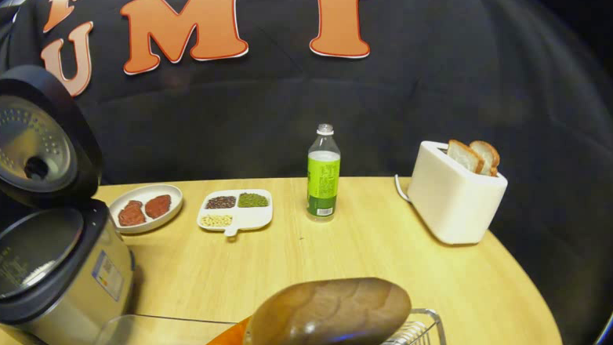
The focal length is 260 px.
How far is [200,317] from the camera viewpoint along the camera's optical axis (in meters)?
0.25

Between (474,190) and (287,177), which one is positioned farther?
(287,177)

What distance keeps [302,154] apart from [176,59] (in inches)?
17.91

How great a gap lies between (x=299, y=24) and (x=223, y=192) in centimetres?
52.0

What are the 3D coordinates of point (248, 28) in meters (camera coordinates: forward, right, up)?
(0.516, -0.121, 0.416)

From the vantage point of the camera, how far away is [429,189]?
46.1 centimetres

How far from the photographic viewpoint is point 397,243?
0.42 metres

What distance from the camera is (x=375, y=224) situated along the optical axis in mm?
474

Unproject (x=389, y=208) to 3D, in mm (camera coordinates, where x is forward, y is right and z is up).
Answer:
(536, 188, -85)

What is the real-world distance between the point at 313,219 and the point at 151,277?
0.33 m

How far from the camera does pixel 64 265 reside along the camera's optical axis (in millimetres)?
138

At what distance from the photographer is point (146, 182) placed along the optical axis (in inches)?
26.83

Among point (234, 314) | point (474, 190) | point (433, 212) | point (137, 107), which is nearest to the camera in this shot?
point (234, 314)

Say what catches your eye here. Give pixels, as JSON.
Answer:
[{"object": "brown wooden spoon", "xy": [326, 327]}]

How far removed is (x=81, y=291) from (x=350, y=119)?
2.223 feet

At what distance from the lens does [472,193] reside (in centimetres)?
35.3

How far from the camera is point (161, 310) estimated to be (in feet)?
0.82

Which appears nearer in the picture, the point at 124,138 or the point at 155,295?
the point at 155,295
